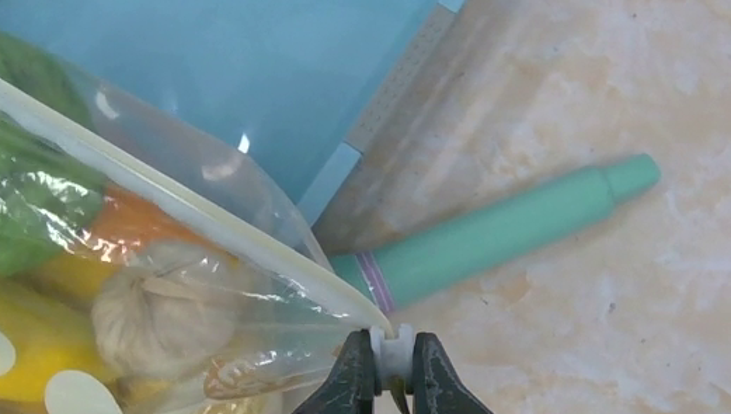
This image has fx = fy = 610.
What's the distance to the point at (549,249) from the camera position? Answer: 34.3cm
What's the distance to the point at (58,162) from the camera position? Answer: 17.8cm
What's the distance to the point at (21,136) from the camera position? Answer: 17.8cm
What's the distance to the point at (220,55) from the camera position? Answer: 37.6cm
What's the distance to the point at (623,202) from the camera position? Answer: 34.6cm
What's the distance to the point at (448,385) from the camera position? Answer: 10.3cm
